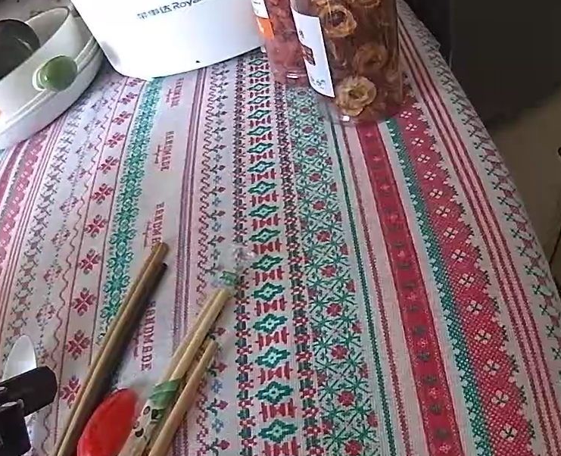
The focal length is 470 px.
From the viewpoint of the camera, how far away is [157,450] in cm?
18.8

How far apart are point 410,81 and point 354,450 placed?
0.803ft

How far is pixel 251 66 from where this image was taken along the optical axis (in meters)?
0.363

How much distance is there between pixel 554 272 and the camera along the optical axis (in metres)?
0.459

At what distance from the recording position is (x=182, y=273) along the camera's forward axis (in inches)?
9.95

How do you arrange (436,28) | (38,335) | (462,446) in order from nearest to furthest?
(462,446) < (38,335) < (436,28)

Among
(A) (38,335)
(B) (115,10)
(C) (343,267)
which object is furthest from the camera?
(B) (115,10)

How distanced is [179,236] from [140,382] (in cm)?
8.9

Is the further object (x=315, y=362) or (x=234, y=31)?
(x=234, y=31)

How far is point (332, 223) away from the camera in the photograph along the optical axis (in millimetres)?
246

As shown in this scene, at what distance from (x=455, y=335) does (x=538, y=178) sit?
52.1 cm

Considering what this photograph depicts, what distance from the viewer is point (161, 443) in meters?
0.190

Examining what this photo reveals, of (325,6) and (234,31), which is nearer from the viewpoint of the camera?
(325,6)

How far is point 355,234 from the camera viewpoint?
23.8cm

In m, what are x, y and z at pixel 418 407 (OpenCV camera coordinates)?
(0.056, 0.072, 0.174)

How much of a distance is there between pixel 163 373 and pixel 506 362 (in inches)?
6.20

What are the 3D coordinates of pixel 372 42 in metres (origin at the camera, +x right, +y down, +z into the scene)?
(0.047, -0.107, 0.246)

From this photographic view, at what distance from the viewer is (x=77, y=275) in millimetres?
276

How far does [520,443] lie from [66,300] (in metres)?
0.258

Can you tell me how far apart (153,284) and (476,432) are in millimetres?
183

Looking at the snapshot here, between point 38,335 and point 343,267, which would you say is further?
point 38,335

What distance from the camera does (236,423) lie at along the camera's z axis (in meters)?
0.192

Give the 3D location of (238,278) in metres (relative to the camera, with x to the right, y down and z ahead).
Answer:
(-0.022, 0.026, 0.241)
